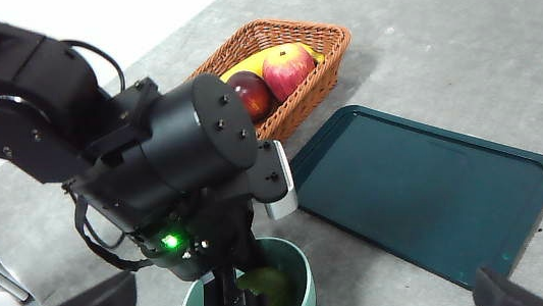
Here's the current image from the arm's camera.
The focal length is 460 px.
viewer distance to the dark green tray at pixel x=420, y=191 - 47.8cm
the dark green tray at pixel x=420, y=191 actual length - 27.0cm
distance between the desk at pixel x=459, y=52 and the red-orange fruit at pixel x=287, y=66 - 23.8cm
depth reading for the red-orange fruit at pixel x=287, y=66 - 57.9cm
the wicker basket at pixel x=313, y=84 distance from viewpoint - 56.4cm
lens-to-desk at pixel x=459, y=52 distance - 62.5cm
